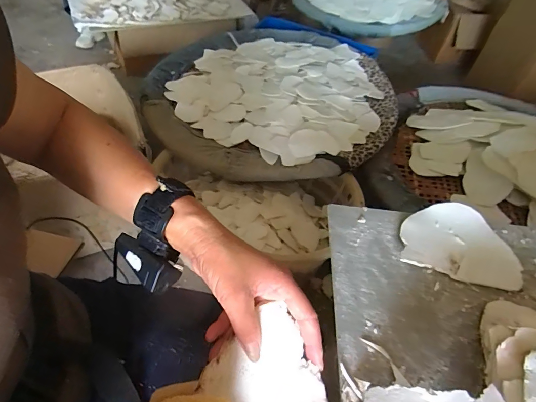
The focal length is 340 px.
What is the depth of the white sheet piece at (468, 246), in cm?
48.2
